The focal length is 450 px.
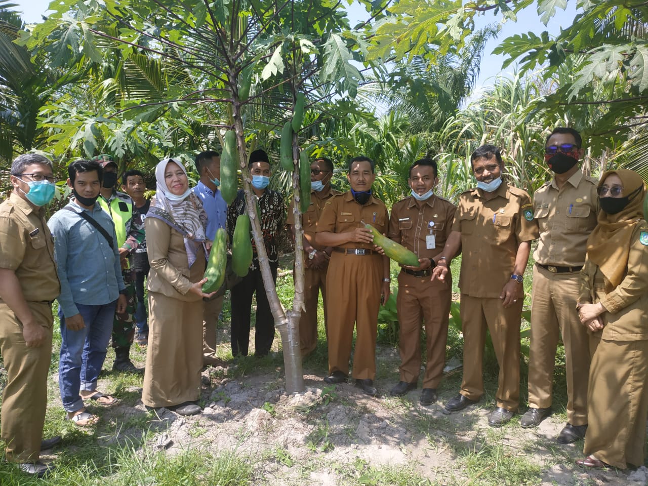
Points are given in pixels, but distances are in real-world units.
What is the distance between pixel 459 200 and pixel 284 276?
503 cm

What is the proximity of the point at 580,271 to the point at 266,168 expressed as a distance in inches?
116

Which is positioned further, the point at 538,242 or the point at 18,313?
the point at 538,242

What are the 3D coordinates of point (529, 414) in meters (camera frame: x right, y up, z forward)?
(1.68, -1.41, 3.71)

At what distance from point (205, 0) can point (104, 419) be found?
3317 millimetres

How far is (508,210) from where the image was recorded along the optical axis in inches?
150

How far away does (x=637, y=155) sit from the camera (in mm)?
6008

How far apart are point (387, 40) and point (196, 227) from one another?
2.11 metres

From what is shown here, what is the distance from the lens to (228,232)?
4820mm

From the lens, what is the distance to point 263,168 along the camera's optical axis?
4535 millimetres

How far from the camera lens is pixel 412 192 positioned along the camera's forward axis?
4.30 metres

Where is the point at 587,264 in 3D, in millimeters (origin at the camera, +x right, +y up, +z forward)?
(1909, -152, 3275)

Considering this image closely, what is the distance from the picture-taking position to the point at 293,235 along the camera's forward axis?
457 cm

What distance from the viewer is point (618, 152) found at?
287 inches

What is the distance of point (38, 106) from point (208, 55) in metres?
6.54

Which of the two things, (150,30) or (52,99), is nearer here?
(150,30)

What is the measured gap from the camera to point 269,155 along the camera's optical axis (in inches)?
359

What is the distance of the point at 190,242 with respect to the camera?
3748 millimetres

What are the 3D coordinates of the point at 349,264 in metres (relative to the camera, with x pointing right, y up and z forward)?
(0.24, -0.20, 4.25)

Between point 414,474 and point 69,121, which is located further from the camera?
point 69,121

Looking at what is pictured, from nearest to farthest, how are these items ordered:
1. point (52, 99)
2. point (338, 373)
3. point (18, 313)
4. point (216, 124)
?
1. point (18, 313)
2. point (216, 124)
3. point (338, 373)
4. point (52, 99)

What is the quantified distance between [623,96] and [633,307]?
184cm

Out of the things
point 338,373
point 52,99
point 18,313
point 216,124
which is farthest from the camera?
point 52,99
